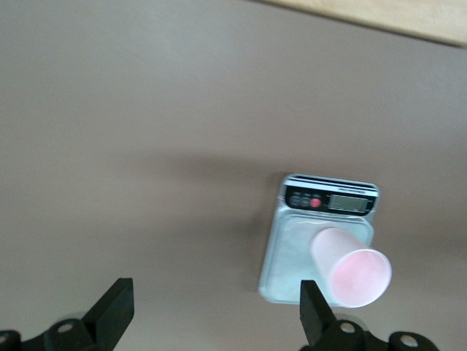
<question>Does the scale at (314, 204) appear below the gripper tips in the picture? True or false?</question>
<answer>False.</answer>
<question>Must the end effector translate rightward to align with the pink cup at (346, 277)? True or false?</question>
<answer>True.</answer>
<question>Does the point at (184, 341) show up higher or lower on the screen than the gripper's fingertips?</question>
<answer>Lower.</answer>
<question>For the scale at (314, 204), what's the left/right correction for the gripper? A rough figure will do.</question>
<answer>0.12m to the right.</answer>
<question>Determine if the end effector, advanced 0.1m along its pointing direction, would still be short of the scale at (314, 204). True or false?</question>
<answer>True.</answer>
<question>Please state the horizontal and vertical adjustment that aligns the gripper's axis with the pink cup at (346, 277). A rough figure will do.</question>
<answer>0.14m to the right / 0.07m down.</answer>
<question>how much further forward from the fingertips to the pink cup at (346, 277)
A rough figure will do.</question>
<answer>Approx. 0.16m.</answer>
